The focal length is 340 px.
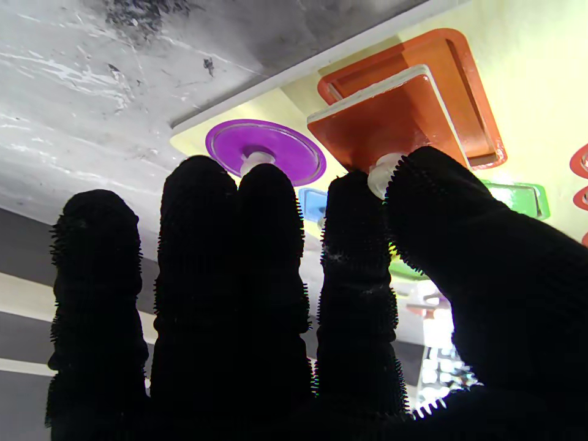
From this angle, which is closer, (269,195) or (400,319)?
(269,195)

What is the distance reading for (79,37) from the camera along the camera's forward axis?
0.098 meters

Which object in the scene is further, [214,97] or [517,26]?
[214,97]

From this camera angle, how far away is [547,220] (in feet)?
0.516

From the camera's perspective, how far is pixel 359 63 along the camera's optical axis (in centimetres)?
9.0

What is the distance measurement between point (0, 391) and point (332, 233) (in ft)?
1.466

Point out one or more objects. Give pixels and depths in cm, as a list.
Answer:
- purple circle (266, 146): 13.0 cm

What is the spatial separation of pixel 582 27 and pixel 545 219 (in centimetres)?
10.4

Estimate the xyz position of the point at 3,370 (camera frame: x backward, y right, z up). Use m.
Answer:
(-0.339, -0.321, -0.167)

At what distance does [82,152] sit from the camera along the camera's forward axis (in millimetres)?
174

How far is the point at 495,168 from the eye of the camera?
0.421 feet

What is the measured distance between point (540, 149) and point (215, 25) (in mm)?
108

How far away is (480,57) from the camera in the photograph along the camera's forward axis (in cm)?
8.6

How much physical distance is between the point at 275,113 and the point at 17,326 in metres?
0.417

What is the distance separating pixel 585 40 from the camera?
0.078 m

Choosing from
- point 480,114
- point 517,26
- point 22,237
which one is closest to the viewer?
point 517,26

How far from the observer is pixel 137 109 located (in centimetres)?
12.9

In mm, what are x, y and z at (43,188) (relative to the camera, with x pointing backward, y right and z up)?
(-246, -197, 25)
